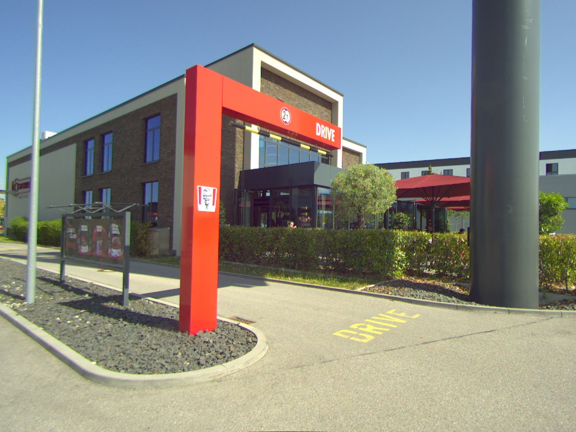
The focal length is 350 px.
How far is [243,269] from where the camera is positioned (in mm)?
9917

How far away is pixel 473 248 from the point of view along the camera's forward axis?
7219 mm

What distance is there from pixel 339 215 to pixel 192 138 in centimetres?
701

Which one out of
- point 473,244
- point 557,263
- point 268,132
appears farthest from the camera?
point 557,263

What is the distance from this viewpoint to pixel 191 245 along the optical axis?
14.2ft

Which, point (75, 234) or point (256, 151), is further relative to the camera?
point (256, 151)

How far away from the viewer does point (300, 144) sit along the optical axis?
20.0 ft

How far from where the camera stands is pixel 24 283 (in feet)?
24.5

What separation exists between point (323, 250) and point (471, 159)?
4.26 metres

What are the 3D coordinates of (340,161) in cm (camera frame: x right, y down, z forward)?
(346, -348, 2345)

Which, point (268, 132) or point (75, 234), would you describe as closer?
point (268, 132)

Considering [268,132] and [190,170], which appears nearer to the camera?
[190,170]

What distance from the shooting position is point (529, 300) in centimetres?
665

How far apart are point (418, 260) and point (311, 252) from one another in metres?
2.94

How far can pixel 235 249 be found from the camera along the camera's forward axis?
12577 millimetres

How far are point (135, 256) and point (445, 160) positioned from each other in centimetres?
6788

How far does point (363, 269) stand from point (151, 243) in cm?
903

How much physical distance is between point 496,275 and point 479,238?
73 cm

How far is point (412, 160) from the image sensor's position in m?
72.4

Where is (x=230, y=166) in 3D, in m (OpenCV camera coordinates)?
(-2.65, -2.21, 16.51)

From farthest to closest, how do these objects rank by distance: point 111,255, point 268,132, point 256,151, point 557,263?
point 256,151 > point 557,263 > point 111,255 > point 268,132

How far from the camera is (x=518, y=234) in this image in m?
6.68

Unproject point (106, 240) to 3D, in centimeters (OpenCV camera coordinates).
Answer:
(-346, 45, 679)
